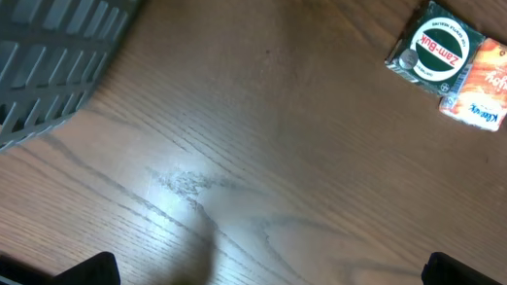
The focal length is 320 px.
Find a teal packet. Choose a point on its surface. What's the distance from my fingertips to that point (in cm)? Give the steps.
Where the fingertips would meet: at (265, 272), depth ≈ 9.5 cm
Teal packet: at (431, 56), depth ≈ 28.8 cm
Forward = object depth - fingertip depth = 28.8 - 9.5 = 19.3 cm
Right of the fingertips ≈ 15.1 cm
Down from the fingertips ≈ -12.9 cm
Straight-line distance = sqrt(forward^2 + right^2 + down^2) = sqrt(19.3^2 + 15.1^2 + (-12.9)^2) = 27.7 cm
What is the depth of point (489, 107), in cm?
29.4
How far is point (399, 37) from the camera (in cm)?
30.6
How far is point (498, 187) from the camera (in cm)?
34.5
